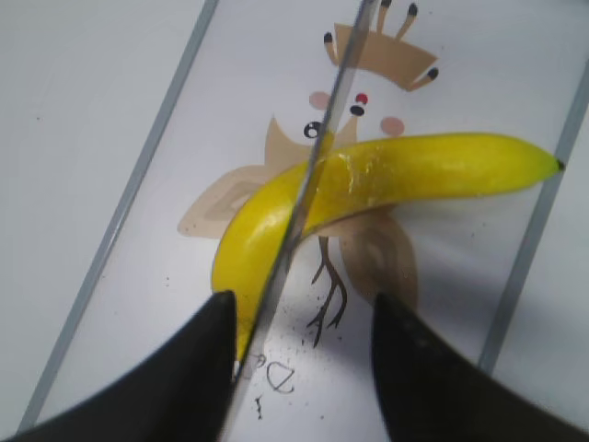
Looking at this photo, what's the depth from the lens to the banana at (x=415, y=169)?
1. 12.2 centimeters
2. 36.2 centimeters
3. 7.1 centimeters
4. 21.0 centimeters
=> 4
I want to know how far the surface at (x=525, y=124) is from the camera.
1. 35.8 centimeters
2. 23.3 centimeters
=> 2
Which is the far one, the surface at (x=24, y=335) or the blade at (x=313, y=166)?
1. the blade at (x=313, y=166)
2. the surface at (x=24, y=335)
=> 2
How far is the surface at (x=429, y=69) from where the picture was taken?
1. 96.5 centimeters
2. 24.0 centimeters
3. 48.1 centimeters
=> 2
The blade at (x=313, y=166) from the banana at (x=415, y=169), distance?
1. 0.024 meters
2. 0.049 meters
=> 2
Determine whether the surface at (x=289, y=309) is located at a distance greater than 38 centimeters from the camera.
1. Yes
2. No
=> 2
